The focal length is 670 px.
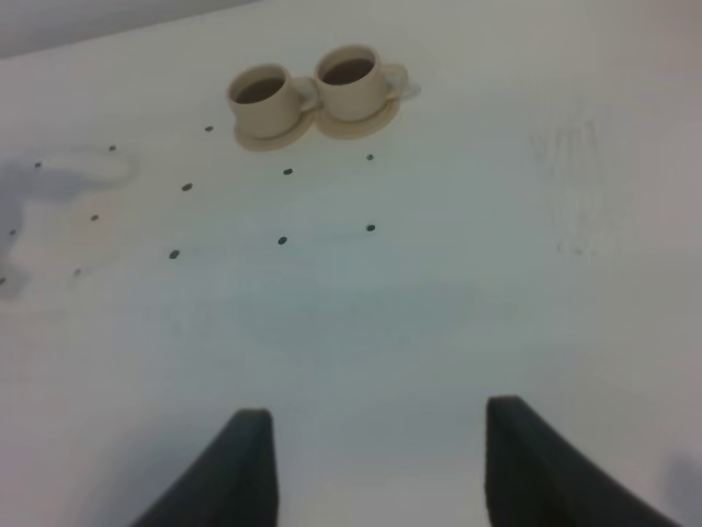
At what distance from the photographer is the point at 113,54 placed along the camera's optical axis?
2.457 ft

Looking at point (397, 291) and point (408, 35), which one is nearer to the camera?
point (397, 291)

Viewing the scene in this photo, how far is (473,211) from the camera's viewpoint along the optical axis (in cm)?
48.1

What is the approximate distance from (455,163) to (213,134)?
0.23 metres

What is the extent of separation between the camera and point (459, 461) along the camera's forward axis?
366 millimetres

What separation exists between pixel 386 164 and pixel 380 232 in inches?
2.86

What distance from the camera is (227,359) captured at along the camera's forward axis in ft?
1.46

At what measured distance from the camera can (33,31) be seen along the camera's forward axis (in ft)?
2.78

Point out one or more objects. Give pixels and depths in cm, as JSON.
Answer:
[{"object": "teacups", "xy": [264, 99], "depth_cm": 55.7}]

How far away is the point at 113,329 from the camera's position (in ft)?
1.59

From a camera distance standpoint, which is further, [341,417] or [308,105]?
[308,105]

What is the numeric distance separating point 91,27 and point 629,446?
89.5 centimetres

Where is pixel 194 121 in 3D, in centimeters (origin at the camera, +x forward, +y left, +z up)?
(62.9, 14.9, 13.4)

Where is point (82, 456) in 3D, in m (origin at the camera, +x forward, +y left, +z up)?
(0.424, 0.170, -0.120)

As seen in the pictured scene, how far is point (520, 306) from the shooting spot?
1.383 feet

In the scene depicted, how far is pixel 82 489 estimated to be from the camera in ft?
0.30

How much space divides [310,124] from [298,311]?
0.20 metres

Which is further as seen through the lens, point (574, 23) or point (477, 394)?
point (574, 23)
